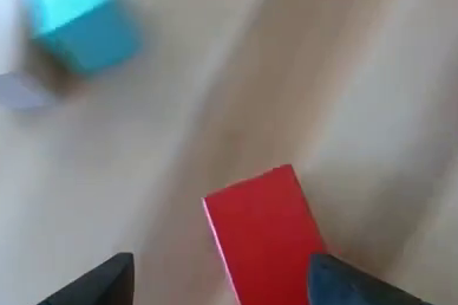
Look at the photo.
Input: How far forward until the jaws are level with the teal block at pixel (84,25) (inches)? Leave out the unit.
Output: 2.1
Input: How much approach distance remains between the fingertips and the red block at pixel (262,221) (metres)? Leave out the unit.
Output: 0.012
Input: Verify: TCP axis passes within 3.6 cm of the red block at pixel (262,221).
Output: Yes.
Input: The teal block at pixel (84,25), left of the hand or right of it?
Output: left
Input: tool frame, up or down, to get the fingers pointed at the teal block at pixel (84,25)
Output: up
